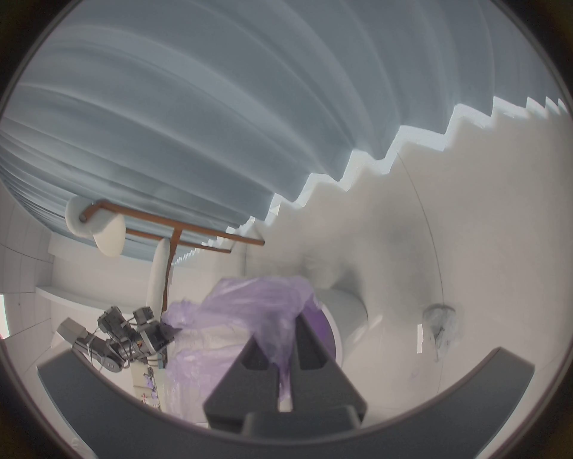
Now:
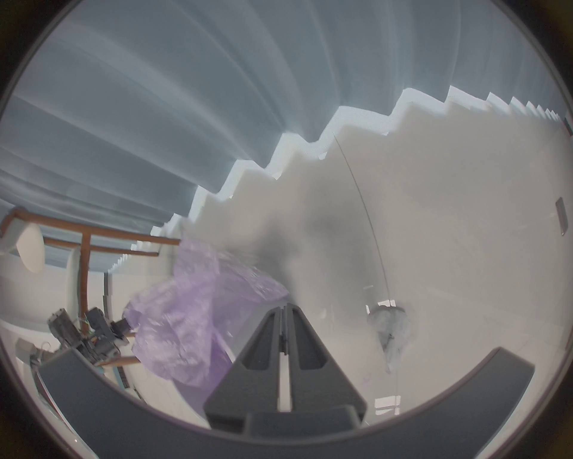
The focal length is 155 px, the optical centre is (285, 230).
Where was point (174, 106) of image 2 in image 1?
[261, 129]
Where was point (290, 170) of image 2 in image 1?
[360, 183]
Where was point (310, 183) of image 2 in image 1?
[378, 196]
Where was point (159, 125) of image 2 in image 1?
[249, 144]
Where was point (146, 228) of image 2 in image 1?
[221, 228]
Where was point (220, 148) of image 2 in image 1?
[296, 163]
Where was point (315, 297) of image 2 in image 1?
[378, 295]
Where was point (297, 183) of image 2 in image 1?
[367, 196]
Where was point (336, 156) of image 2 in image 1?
[400, 172]
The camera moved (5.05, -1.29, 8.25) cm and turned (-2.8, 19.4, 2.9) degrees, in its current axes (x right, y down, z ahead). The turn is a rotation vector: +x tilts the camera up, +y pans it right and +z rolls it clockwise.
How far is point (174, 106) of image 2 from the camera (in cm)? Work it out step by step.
Match in image 1: (261, 129)
Lens distortion: too large to triangulate
Depth ≈ 25.6 cm
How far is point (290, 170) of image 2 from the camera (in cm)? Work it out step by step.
Match in image 1: (360, 183)
Lens distortion: too large to triangulate
Depth ≈ 40.0 cm
